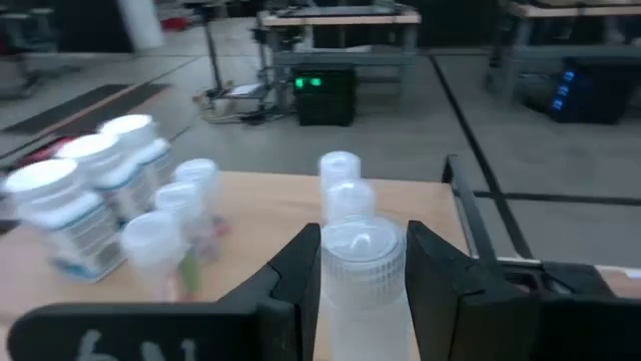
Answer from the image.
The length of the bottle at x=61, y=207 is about 9.2 centimetres.
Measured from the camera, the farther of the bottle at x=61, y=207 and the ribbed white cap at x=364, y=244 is the bottle.
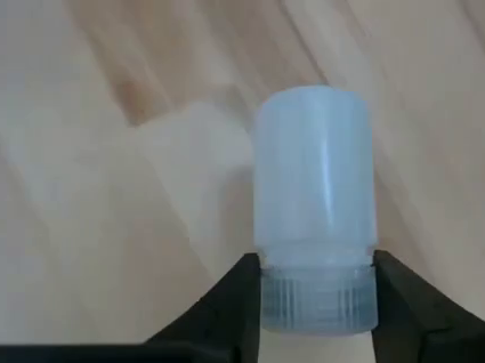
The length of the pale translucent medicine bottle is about 6.3 centimetres.
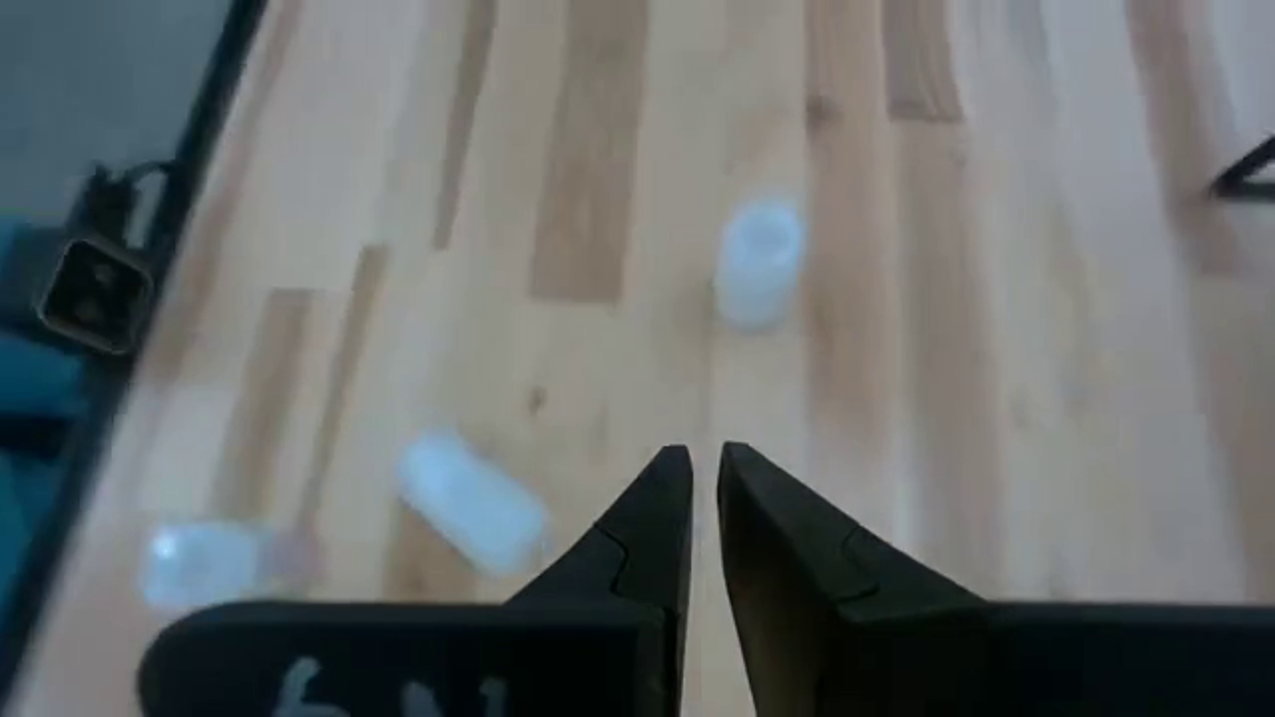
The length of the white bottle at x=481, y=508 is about 6.9 centimetres.
